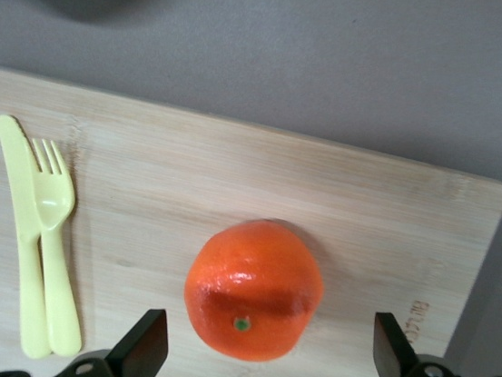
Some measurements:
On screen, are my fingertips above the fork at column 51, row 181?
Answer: No.
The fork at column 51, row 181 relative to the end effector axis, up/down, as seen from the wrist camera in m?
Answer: Go 0.068 m up.
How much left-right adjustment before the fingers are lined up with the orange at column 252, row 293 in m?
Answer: Best guess: 0.009 m to the left.
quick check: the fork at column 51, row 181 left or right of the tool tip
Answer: The answer is left.
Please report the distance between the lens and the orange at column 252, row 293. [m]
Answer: Looks like 0.171 m.
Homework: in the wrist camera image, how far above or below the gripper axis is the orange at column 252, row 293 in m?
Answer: Looks like 0.015 m up.
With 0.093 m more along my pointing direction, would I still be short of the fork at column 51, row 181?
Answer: No.
